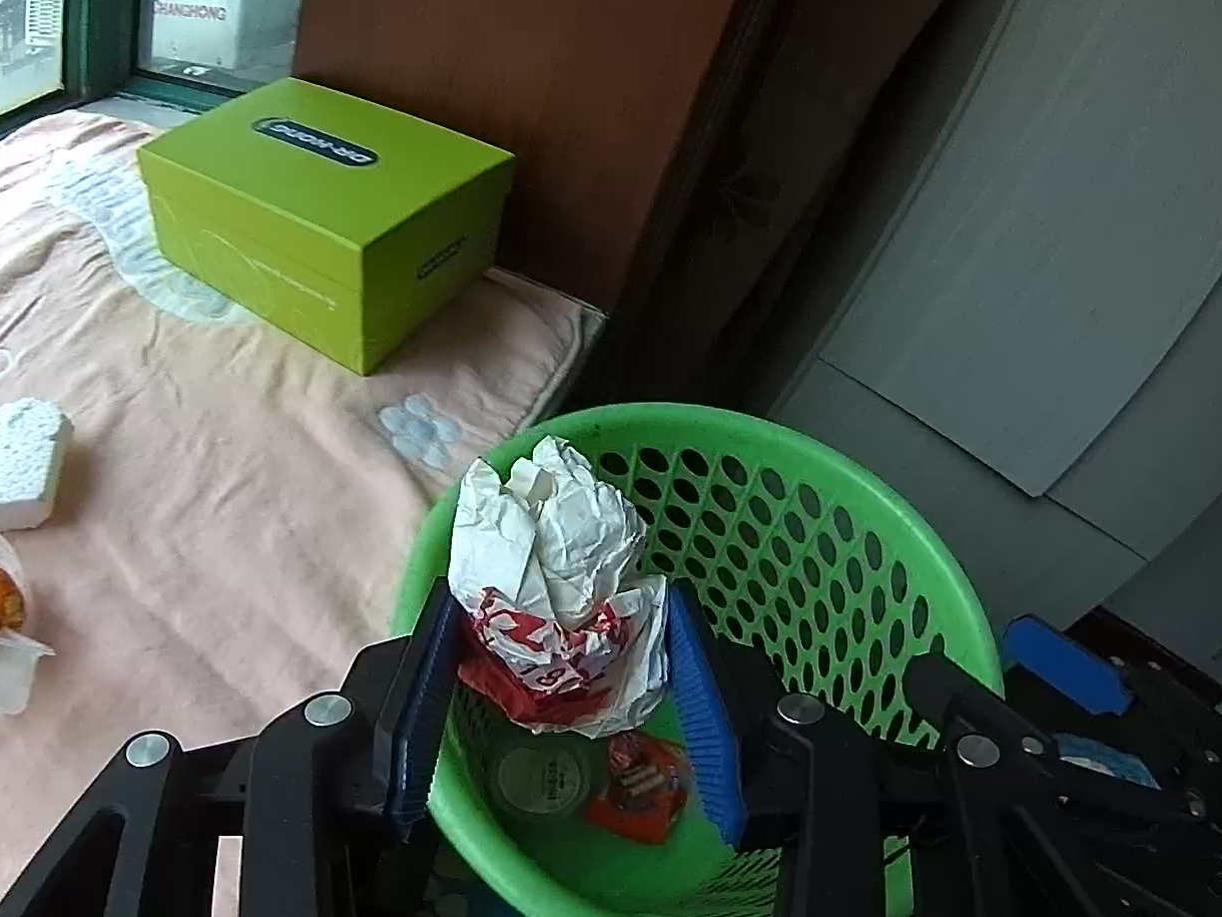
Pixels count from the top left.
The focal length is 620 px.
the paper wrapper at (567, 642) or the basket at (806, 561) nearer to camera the paper wrapper
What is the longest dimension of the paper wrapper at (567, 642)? 2.4 inches
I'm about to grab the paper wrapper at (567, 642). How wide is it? 1.6 inches
